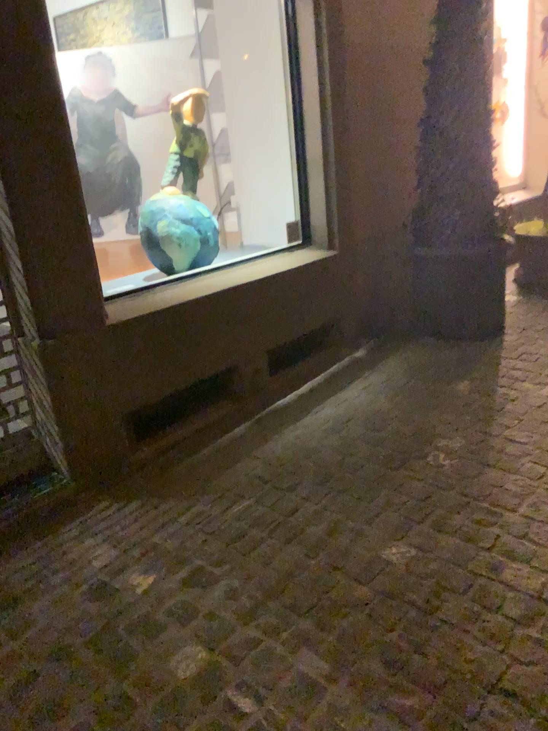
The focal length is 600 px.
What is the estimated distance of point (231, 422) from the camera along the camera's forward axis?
2.77m

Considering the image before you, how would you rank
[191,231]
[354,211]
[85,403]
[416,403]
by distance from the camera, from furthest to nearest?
[354,211], [191,231], [416,403], [85,403]

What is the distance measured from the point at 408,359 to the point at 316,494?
4.23 ft

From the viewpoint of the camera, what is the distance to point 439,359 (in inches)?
126

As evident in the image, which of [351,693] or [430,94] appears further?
[430,94]

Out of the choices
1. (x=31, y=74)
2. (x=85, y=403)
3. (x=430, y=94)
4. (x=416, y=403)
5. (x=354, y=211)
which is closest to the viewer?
(x=31, y=74)

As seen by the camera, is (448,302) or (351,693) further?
(448,302)

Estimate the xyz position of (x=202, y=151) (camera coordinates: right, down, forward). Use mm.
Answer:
(-365, -1073, 3117)

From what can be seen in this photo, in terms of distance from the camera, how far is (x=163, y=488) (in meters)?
2.36

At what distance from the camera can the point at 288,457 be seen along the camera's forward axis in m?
2.47

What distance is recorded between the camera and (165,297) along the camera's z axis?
2.56 metres

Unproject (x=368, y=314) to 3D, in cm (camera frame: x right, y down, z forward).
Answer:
(59, -27, 371)

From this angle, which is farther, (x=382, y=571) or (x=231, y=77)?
(x=231, y=77)

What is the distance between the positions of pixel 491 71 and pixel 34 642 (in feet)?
10.7

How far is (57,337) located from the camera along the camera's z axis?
216 cm

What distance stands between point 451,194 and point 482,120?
1.29ft

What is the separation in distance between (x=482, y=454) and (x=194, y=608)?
125 cm

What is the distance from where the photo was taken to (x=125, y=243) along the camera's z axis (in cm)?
413

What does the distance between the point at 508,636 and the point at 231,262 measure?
7.06ft

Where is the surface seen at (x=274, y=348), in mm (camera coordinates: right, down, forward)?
(7, -50, 3295)

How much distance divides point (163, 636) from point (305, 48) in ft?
9.22

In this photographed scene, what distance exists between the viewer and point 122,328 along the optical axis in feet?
7.73

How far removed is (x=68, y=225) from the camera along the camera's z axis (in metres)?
2.12
